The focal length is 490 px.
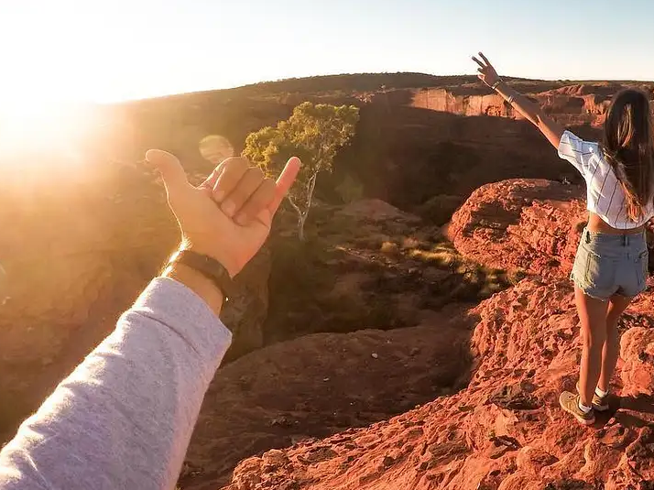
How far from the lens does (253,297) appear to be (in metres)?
14.9

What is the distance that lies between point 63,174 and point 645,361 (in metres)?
15.6

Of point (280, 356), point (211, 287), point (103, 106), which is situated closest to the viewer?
point (211, 287)

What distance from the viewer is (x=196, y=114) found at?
3668 cm

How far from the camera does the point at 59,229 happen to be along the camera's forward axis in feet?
45.2

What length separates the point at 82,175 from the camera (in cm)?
1547

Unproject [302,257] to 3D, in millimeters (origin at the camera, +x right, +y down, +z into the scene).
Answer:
(-824, 423, 18152)

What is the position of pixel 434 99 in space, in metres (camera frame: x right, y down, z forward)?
(8.01, -10.84, 35.29)

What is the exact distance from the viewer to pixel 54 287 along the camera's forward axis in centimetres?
1266

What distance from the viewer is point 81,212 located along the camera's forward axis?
14.3 metres

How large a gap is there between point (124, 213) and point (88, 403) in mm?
14641

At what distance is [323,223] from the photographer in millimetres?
21956

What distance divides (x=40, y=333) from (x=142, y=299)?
12284 millimetres

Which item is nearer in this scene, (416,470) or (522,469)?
(522,469)

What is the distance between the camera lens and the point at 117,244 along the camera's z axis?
14117 mm

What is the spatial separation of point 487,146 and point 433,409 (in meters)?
27.5

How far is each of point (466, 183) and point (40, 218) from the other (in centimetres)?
2332

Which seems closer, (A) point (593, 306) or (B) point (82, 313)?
(A) point (593, 306)

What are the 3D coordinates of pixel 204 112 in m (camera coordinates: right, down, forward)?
(-8.80, -9.75, 36.48)

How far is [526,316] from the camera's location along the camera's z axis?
7271 mm

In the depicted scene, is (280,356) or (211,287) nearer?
(211,287)

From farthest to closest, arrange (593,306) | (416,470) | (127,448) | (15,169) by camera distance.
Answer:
(15,169), (416,470), (593,306), (127,448)

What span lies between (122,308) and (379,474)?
9.64 metres
